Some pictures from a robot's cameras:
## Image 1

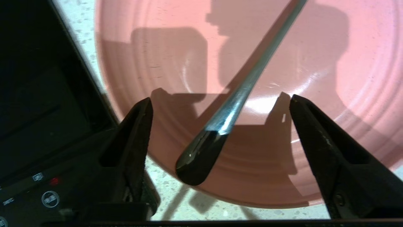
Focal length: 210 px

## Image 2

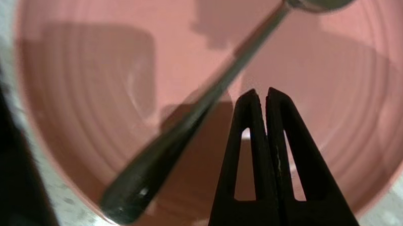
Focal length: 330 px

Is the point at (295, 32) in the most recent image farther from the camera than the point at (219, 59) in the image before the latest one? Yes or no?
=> Yes
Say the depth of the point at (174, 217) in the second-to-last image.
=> 14.7 centimeters
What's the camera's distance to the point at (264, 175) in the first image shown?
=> 12.8 centimeters
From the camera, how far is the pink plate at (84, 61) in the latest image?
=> 16.4 centimeters
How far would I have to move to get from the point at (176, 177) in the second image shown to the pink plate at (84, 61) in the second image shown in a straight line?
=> 7.2 centimeters
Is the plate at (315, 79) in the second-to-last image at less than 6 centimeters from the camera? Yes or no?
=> No
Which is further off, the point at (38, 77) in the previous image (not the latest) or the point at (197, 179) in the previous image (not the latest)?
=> The point at (38, 77) in the previous image (not the latest)
